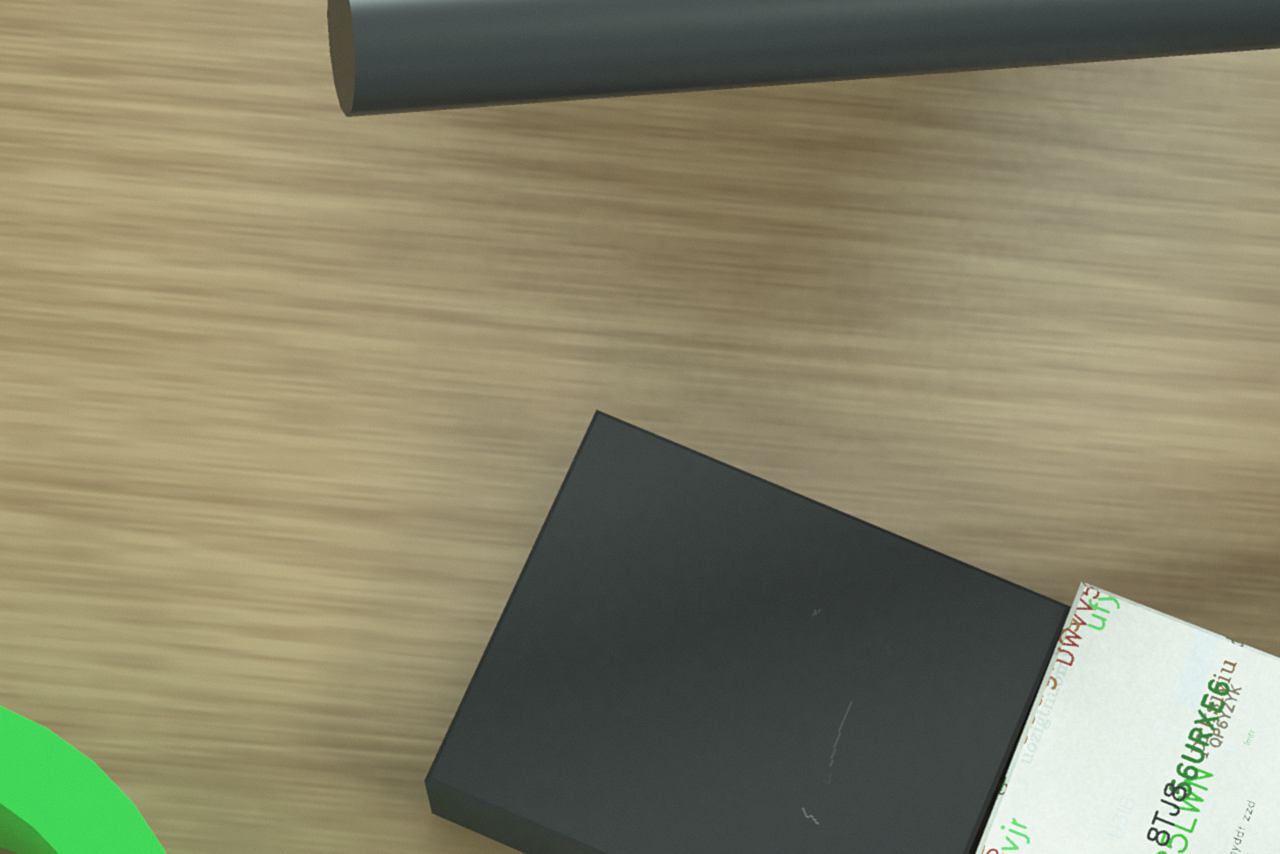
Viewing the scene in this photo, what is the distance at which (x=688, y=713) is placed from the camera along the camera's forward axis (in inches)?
24.58

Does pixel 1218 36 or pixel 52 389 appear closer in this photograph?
pixel 1218 36

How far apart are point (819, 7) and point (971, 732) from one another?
0.134m

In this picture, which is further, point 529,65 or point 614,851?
point 614,851

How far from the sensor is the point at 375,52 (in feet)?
1.744

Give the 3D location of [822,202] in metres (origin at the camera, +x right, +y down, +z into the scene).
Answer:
(0.031, -0.038, 0.678)

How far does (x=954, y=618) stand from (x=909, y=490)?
0.039m

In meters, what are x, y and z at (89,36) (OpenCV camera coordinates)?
(-0.096, -0.068, 0.688)

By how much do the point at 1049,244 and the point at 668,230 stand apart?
6.5cm

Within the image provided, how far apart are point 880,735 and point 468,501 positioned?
0.085m

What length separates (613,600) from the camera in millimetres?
630

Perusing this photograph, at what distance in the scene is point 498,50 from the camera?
536mm

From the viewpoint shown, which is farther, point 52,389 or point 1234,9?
point 52,389

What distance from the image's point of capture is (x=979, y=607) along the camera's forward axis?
63.0 cm

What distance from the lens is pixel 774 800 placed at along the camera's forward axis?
2.034 ft

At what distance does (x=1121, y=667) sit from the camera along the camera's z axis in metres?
0.624

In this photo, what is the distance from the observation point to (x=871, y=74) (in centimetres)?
55.6
